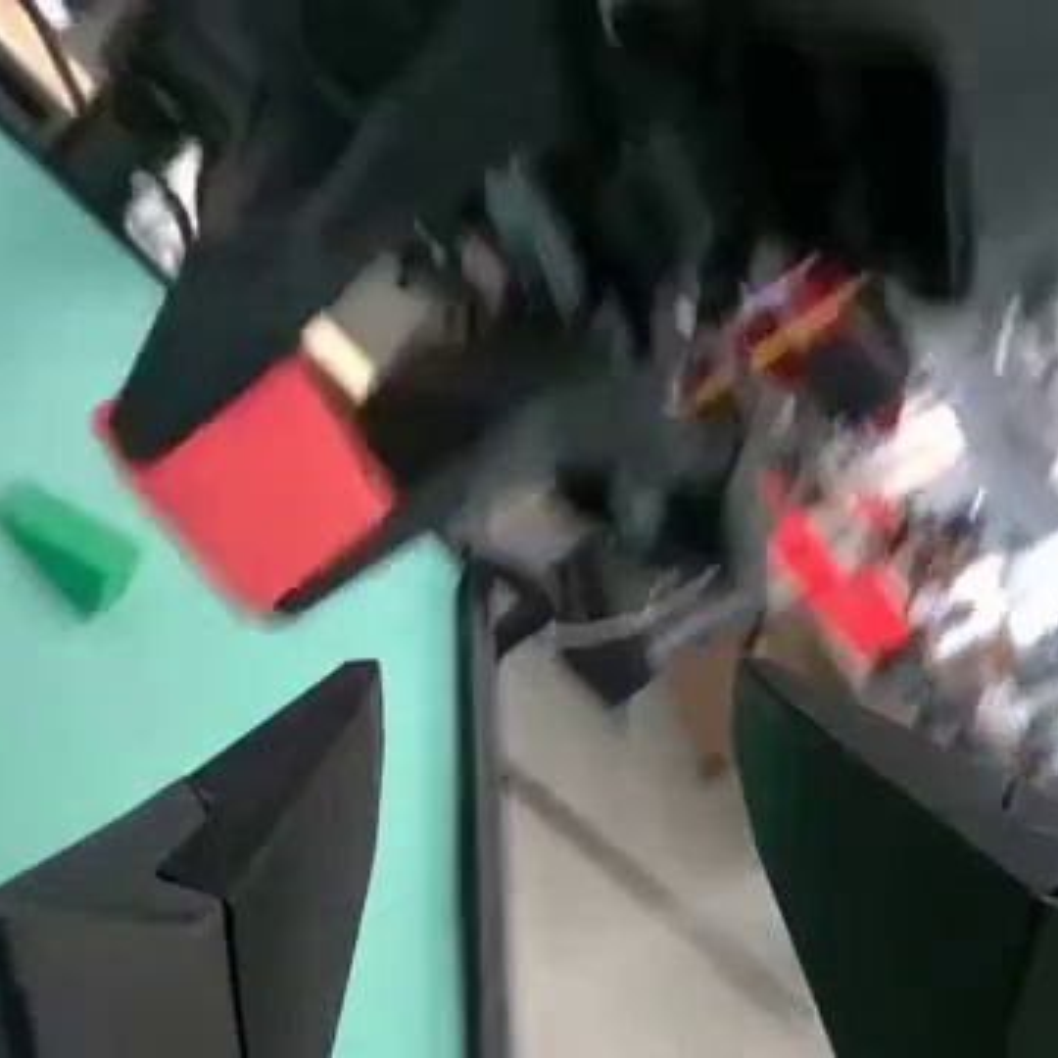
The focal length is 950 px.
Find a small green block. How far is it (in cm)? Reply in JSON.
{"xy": [80, 553], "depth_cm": 37.5}
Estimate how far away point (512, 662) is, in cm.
272.4
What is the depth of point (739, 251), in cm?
16.8
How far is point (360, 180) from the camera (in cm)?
13.3
